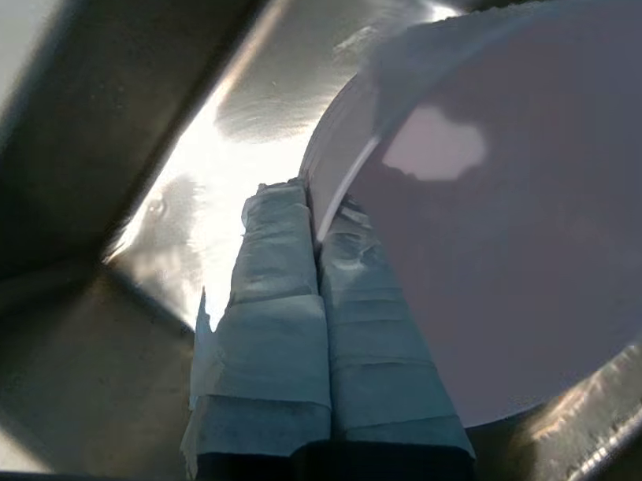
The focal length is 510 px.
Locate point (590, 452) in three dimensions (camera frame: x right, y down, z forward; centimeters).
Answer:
(22.5, 17.9, 45.9)

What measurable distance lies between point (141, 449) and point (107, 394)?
52 millimetres

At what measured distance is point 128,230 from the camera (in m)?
0.454

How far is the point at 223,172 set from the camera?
0.448 meters

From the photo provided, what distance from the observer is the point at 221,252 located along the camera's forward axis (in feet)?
1.496

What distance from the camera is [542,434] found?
0.461m

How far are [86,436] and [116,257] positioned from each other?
17.7cm

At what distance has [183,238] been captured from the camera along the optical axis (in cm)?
45.8

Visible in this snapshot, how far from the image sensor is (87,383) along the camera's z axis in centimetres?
36.7

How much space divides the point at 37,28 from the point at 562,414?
487 mm

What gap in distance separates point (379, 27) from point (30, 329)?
1.230ft

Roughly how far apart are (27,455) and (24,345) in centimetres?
9.7

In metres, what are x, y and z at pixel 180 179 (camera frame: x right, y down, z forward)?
(-0.128, -0.056, 0.449)

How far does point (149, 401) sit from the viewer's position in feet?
1.265

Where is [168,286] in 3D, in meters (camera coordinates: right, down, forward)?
(-0.142, 0.043, 0.460)

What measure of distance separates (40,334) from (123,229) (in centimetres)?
12.2

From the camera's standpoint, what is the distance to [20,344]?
13.87 inches

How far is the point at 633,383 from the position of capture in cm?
45.3
